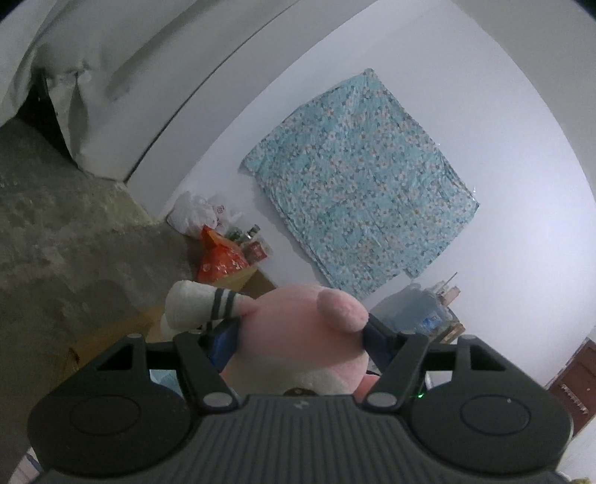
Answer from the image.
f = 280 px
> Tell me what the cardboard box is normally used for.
A cardboard box is normally used for storing or carrying things.
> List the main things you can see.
Pink plush toy, flowered cloth, plastic bags, bottles, cardboard box.
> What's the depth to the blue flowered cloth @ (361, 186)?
About 1.8 m.
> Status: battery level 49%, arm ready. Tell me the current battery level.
The battery level is 49%.
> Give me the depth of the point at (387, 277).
About 1.9 m.
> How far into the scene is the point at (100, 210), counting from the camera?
About 1.0 m.
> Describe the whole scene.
A pink and white plush toy is held between the black gripper's jaws in a room with a grey floor. Behind it, a light blue flowered cloth hangs on a white wall. Plastic bags and bottles are gathered near the wall, and the view is tilted.
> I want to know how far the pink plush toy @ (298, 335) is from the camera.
About 0.1 m.
